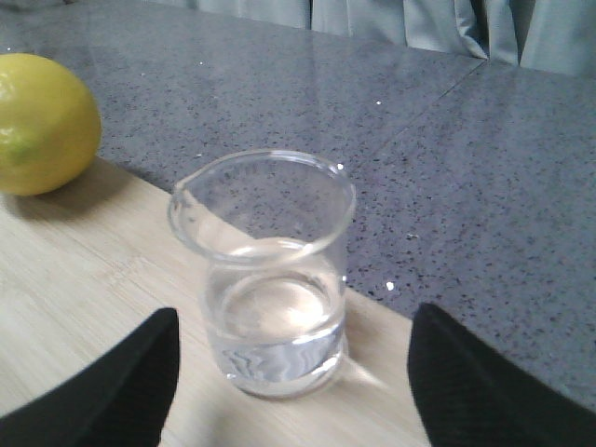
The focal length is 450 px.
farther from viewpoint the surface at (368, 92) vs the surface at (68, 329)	The surface at (368, 92)
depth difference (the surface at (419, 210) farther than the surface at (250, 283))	0.08 m
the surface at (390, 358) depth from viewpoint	0.15 m
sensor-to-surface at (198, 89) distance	0.39 m
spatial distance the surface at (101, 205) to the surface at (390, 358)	0.15 m
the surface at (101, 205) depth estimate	0.22 m
